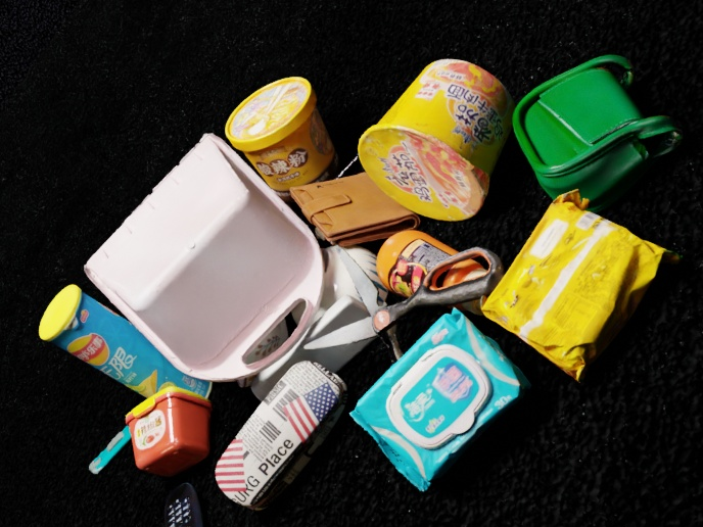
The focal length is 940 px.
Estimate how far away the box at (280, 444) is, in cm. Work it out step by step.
Endpoints: (330, 371), (232, 501)
True span ≈ 16.2 cm
Span in pixels = √((330 - 232)² + (501 - 371)²) = 163 px
Depth = focal length × true span / span in pixels = 940 × 16.2 / 163 = 93.4 cm
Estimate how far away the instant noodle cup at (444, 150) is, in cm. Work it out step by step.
Endpoints: (502, 84), (393, 200)
True span ≈ 15.9 cm
Span in pixels = √((502 - 393)² + (200 - 84)²) = 159 px
Depth = focal length × true span / span in pixels = 940 × 15.9 / 159 = 94.0 cm
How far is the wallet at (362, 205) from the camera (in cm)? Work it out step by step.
Endpoints: (291, 189), (419, 222)
True span ≈ 14.7 cm
Span in pixels = √((419 - 291)² + (222 - 189)²) = 132 px
Depth = focal length × true span / span in pixels = 940 × 14.7 / 132 = 104.7 cm
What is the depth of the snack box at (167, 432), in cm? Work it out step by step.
Endpoints: (167, 388), (167, 476)
True span ≈ 10.3 cm
Span in pixels = 476 - 388 = 88 px
Depth = focal length × true span / span in pixels = 940 × 10.3 / 88 = 110.0 cm
